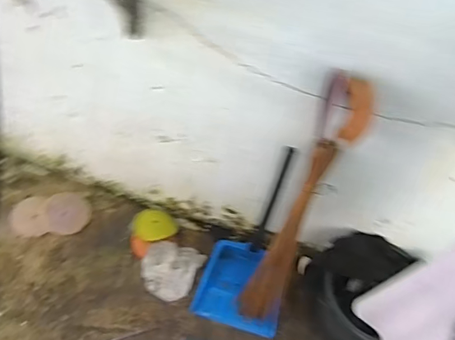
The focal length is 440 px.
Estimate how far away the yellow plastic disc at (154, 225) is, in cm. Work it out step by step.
Opposite edges: (131, 225), (178, 225)
True size ≈ 16.0 cm
Size in the image = 178 - 131 = 47 px
Distance from the camera = focal length · true size / size in the image = 440 · 16.0 / 47 = 149.8 cm
